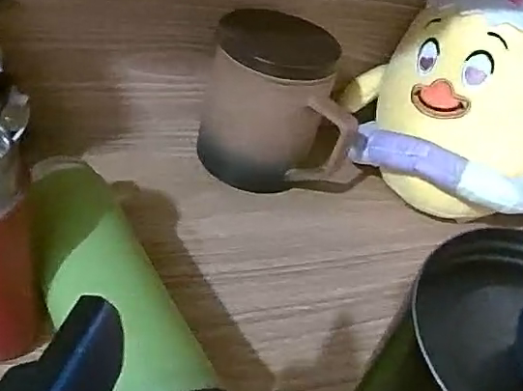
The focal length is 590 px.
Prompt: Does the yellow plush chick come after or before the image centre in a left-to-right scan?
Response: after

Prompt: If a plate must go to the left of both the beige mug and the yellow plush chick in the image, which one must it go beside, the yellow plush chick or the beige mug?
Response: the beige mug

